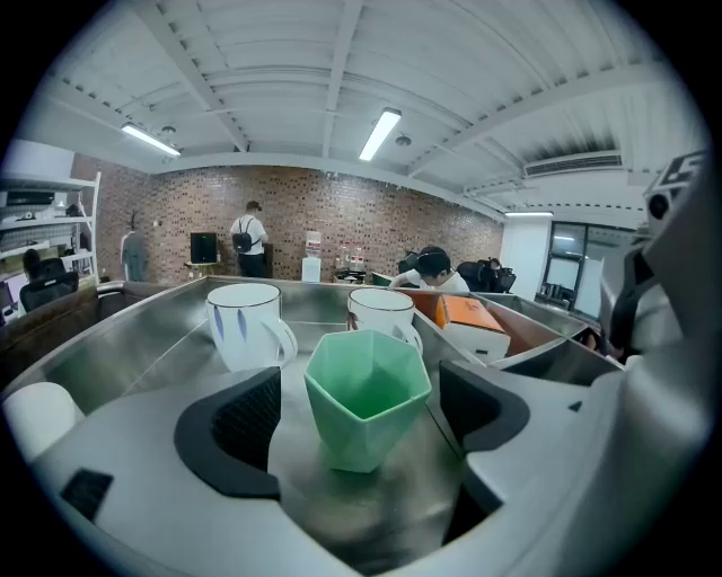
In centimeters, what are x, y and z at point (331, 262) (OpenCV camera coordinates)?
(-58.4, -45.2, 311.0)

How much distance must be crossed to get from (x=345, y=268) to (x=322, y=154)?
2.15 meters

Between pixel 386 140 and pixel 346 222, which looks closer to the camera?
pixel 386 140

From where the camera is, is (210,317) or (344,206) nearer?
(210,317)

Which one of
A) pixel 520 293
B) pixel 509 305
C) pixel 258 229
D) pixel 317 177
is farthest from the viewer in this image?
pixel 520 293

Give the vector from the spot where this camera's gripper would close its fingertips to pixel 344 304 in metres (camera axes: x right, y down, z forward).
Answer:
(-0.040, -0.020, 0.192)

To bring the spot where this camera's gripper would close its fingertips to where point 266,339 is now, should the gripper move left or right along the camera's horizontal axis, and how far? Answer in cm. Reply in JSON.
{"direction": "left", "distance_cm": 9.9}

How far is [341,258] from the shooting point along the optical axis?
3009 millimetres

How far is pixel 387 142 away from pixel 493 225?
3810mm

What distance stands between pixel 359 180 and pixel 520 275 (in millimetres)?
4775

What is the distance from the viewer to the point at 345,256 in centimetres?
301.4

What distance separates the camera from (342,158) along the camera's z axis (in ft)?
8.76

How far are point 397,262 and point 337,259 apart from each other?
126.1 cm

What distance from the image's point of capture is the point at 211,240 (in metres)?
2.13

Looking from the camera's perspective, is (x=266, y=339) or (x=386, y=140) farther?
(x=386, y=140)

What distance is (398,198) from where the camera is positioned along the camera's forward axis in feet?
10.32

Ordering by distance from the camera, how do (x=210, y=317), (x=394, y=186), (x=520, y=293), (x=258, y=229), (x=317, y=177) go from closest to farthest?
1. (x=210, y=317)
2. (x=258, y=229)
3. (x=317, y=177)
4. (x=394, y=186)
5. (x=520, y=293)

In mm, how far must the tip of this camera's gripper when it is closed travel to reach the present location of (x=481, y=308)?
230

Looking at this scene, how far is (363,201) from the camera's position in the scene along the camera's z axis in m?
2.99

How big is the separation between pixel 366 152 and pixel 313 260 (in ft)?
5.89

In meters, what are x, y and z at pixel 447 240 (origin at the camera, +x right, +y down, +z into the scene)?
(1.987, -1.072, 3.667)

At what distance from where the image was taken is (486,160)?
6.720 feet

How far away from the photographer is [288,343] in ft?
0.48

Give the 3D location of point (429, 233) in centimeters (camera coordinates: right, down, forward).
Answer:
(146.8, -115.5, 350.2)

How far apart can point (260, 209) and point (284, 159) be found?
111.1 centimetres

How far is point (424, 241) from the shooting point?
11.533 feet
